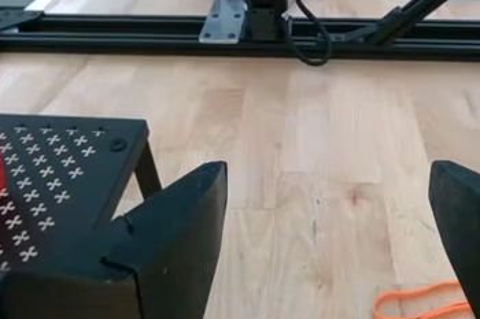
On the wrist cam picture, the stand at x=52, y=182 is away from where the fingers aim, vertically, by 6.2cm down.
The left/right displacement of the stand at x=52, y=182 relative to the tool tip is 13.1cm to the left.
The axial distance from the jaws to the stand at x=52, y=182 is 10.0cm.
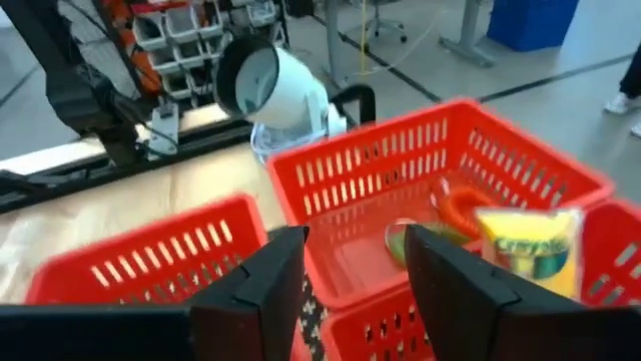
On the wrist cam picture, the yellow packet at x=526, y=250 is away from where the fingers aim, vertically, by 0.4cm down.
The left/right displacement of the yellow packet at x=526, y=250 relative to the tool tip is 5.9cm to the right.
